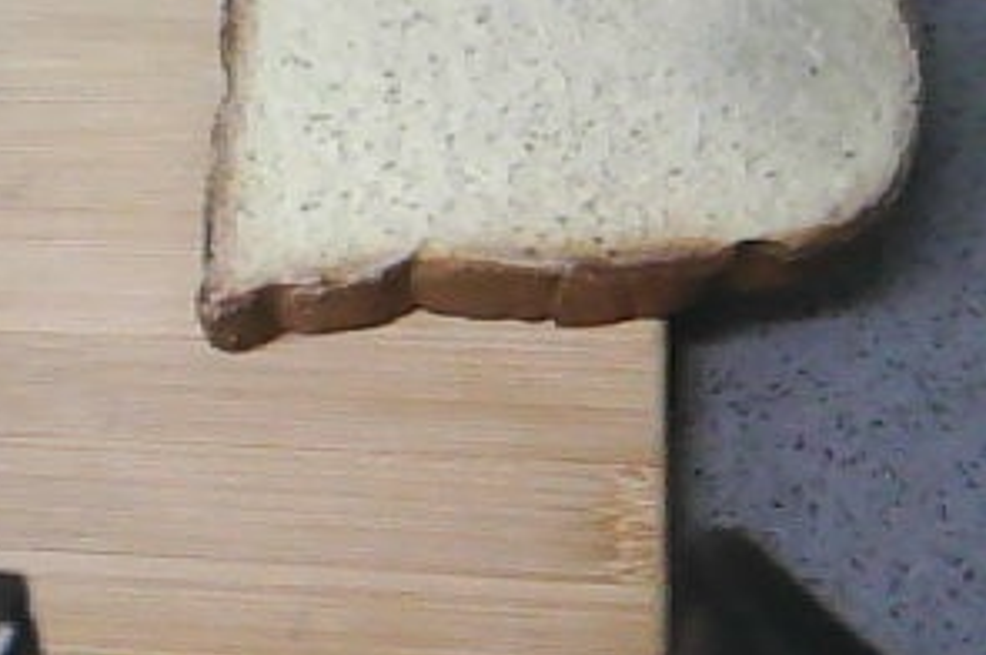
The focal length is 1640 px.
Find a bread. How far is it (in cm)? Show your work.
Pixel: (596, 88)
Edge pixels: (218, 118), (918, 67)
Span in the image = √((918 − 218)² + (118 − 67)²) = 702 px
Actual span ≈ 13.6 cm
Distance from the camera = focal length × actual span ÷ span in the image = 1640 × 13.6 ÷ 702 = 31.8 cm
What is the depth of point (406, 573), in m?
0.29
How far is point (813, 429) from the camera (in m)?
0.31
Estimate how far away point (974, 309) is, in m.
0.32
